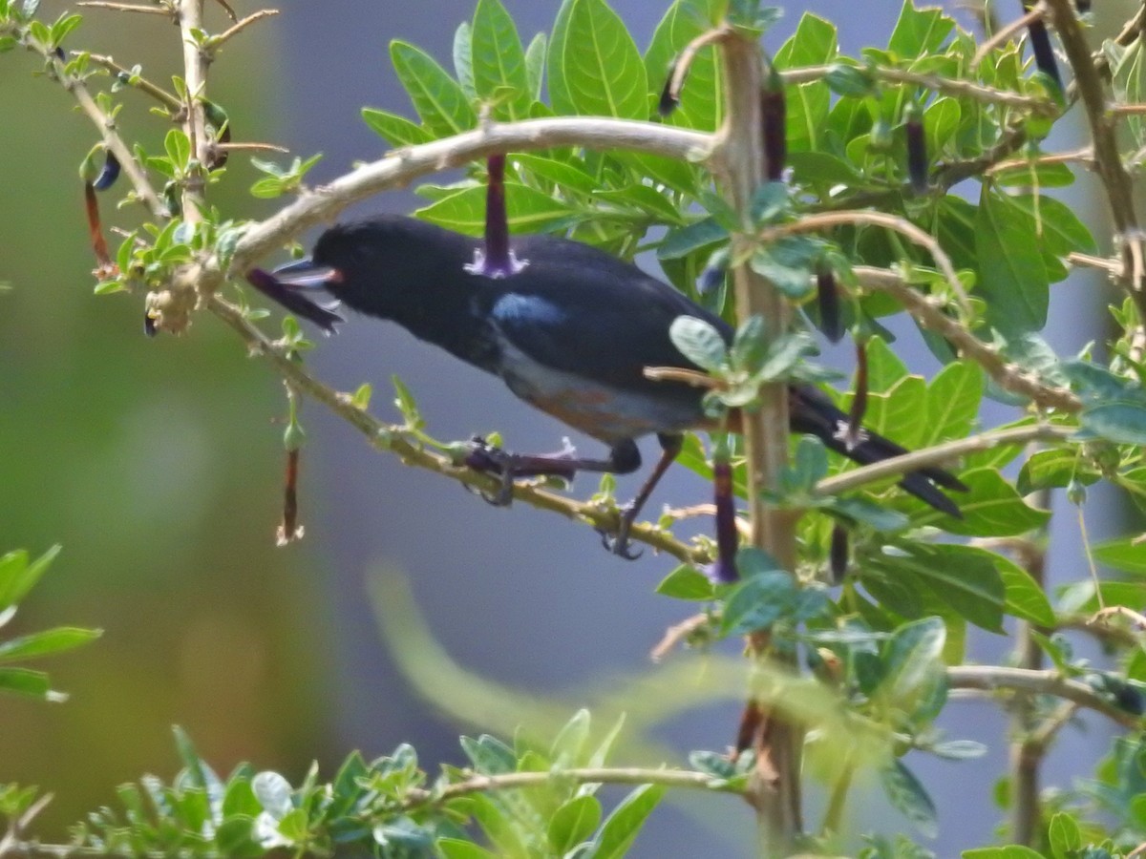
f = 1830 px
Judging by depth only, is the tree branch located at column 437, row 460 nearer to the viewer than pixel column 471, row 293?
Yep
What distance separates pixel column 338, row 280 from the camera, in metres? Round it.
0.39m
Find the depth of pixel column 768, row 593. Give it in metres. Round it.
0.23m
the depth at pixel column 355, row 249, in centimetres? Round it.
39cm
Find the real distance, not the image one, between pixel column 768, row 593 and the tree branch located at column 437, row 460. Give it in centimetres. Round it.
9cm
